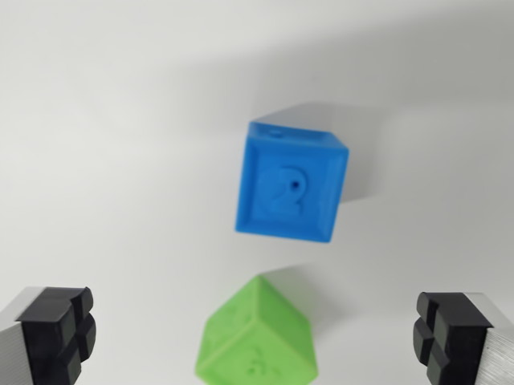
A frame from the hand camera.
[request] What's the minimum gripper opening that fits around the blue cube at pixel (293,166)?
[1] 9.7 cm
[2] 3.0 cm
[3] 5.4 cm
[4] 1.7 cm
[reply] 3
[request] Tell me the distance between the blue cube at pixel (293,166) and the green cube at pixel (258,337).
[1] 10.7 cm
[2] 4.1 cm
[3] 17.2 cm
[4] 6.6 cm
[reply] 1
